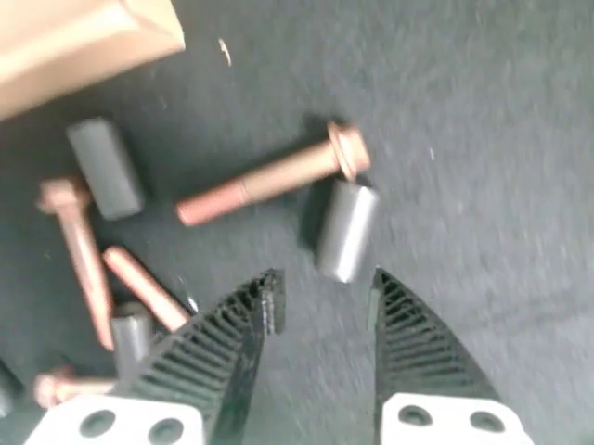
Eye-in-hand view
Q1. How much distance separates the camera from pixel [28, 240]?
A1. 195 millimeters.

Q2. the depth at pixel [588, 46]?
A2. 142 millimeters.

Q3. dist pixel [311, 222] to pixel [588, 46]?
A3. 114 millimeters.

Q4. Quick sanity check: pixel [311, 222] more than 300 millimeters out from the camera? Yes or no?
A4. No.

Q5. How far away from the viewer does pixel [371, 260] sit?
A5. 171 millimeters.

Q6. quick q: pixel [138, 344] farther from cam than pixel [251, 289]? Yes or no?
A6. Yes.

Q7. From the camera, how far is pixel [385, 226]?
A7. 167 millimeters.

